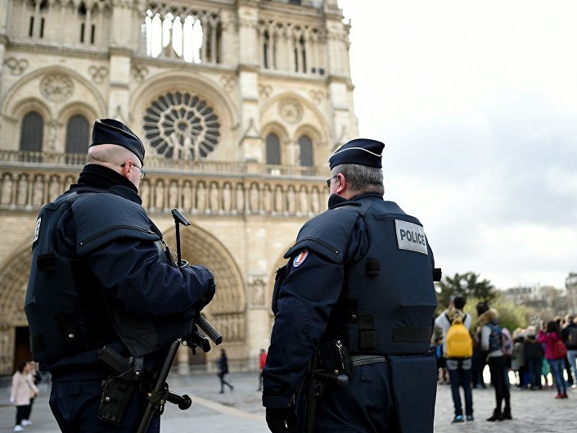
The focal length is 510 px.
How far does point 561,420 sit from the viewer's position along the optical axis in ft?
19.0

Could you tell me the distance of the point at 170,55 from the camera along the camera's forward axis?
25898 mm

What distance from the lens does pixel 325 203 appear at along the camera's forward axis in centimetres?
2513

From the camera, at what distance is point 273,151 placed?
26.2 m

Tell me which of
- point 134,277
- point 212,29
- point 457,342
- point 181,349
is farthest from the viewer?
point 212,29

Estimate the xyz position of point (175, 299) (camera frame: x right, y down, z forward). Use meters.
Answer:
(-0.51, 0.37, 2.33)

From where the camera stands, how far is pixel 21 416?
8.65 metres

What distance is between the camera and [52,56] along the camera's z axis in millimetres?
23196

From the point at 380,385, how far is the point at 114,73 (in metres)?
23.6

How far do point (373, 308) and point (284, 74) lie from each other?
25.1 metres

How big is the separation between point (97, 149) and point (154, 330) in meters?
1.02

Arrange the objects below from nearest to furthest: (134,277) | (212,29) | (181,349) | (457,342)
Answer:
(134,277) < (457,342) < (181,349) < (212,29)

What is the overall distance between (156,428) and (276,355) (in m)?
0.72

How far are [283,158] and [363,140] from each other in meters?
23.1

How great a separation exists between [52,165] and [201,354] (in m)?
10.5

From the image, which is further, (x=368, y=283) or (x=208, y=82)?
(x=208, y=82)

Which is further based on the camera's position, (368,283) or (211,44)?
(211,44)

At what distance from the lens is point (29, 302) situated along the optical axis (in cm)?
245

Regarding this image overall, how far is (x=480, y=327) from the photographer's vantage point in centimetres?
712

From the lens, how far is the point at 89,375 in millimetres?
2299

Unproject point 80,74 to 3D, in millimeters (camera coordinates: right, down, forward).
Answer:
(-9370, -6398, 23394)

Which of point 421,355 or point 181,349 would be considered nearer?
point 421,355

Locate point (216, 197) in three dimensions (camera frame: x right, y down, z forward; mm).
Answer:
(-3262, -857, 23290)
